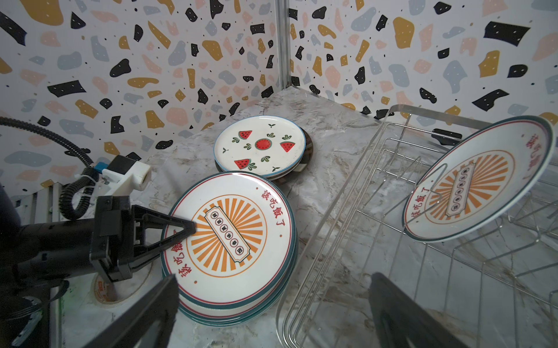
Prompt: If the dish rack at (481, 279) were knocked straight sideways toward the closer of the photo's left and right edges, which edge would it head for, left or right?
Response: Right.

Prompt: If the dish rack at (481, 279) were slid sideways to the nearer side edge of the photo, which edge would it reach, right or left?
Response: Right.

